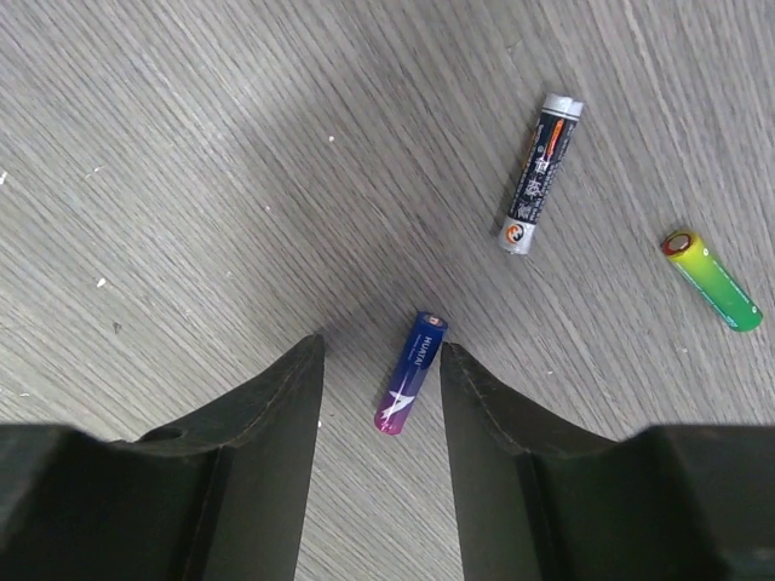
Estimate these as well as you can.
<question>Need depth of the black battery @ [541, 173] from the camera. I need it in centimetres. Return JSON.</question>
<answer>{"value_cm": 12.3}</answer>
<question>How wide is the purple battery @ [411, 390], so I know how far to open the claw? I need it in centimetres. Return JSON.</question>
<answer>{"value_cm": 1.0}</answer>
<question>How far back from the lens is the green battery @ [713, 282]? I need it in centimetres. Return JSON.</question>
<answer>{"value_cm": 14.4}</answer>
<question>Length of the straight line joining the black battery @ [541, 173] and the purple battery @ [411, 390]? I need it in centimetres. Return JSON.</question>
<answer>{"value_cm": 7.8}</answer>
